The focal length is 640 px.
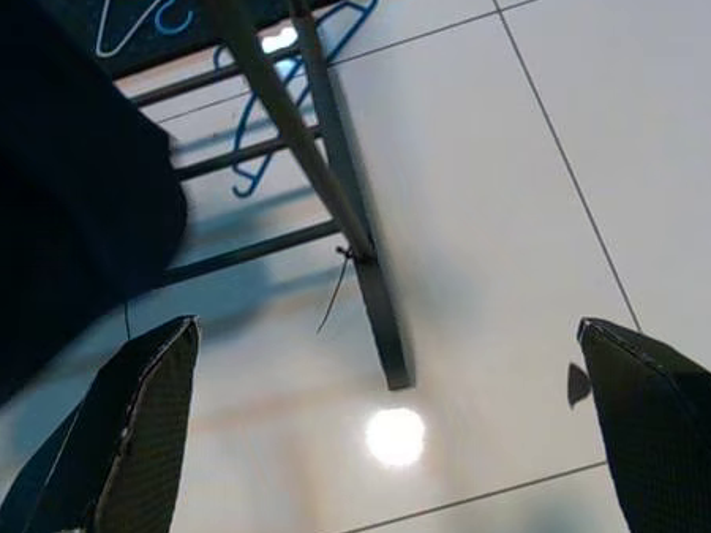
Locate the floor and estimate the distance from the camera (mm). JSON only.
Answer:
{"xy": [530, 203], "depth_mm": 700}

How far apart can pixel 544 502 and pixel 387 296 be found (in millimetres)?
242

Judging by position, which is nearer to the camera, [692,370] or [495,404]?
[692,370]

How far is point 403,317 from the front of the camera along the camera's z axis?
664 mm

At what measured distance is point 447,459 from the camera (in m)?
0.623

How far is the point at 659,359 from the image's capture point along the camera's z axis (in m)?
0.089

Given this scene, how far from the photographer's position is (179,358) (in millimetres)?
99

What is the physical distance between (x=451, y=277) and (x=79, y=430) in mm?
611

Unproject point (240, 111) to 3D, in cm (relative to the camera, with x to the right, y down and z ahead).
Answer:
(-13.8, -18.6, 76.6)

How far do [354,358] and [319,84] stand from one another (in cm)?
31.5

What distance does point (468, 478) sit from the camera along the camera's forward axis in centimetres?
61.7

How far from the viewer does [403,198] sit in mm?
709

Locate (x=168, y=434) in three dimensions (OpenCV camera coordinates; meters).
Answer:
(-0.026, 0.023, 0.089)

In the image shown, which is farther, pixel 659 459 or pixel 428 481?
pixel 428 481

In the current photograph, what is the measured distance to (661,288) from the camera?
65.4 cm

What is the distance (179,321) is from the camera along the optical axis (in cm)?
10.4

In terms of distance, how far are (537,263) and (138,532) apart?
63.6 cm

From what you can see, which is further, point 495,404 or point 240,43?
point 495,404
